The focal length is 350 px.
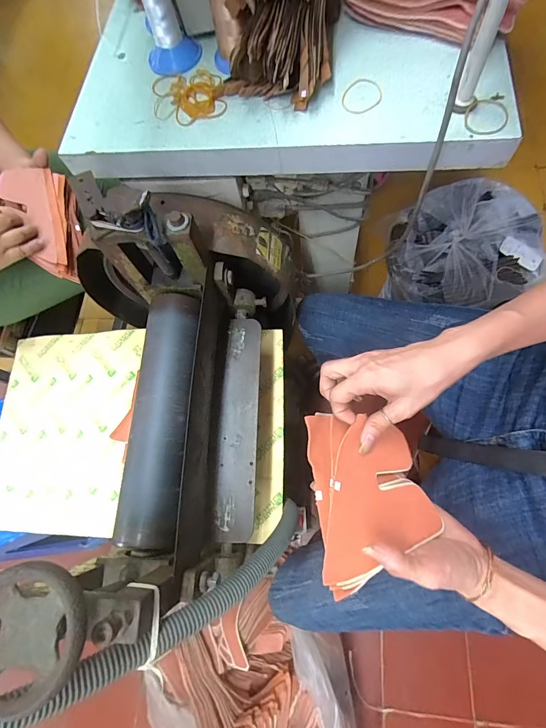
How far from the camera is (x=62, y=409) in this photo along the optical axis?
61.4 cm

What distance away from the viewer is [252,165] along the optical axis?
1.393ft

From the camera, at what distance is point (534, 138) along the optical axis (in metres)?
1.319

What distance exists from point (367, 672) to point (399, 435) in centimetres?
82.3

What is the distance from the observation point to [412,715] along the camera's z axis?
0.796 metres

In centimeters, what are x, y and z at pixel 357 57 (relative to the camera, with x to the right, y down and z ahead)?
(10.9, -39.5, 45.3)

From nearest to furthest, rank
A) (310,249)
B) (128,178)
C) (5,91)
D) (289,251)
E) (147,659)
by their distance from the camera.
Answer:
(147,659)
(128,178)
(289,251)
(310,249)
(5,91)

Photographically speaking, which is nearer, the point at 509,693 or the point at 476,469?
the point at 476,469

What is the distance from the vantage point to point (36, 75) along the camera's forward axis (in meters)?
1.510

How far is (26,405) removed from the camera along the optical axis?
63.1 cm

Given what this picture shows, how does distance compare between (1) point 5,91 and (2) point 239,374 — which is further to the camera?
(1) point 5,91

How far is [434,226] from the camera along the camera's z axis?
98.2cm

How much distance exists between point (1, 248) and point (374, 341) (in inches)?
21.62

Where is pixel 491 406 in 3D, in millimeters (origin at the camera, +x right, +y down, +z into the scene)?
(264, 51, 424)

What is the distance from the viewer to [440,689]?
2.700 ft

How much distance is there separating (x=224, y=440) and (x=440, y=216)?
0.903 metres

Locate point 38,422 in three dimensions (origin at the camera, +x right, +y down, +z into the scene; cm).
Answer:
(-41.1, 10.3, 61.5)

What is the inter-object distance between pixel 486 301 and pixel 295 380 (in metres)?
0.504

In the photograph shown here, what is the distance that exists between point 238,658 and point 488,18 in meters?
1.020

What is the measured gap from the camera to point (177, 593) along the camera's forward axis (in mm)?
333

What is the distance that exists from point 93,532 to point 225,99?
626 millimetres

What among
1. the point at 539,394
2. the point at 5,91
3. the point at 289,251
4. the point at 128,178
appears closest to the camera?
the point at 539,394
